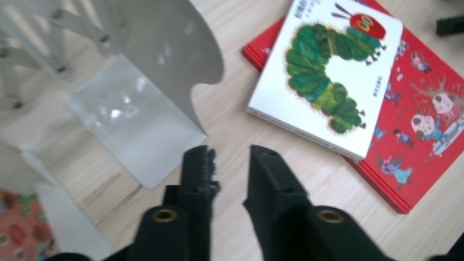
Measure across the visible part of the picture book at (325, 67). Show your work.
Physical size ≈ 12.6 cm
Edge pixels: (274, 45), (383, 92)
Apparent size = √((383 − 274)² + (92 − 45)²) = 119 px
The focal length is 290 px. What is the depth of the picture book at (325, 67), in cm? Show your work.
Distance = focal length × physical size ÷ apparent size = 290 × 12.6 ÷ 119 = 30.7 cm
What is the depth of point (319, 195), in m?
0.300
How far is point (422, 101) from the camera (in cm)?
32.1
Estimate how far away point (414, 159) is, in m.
0.304
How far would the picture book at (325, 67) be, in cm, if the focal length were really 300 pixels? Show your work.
Distance = focal length × physical size ÷ apparent size = 300 × 12.6 ÷ 119 = 31.8 cm
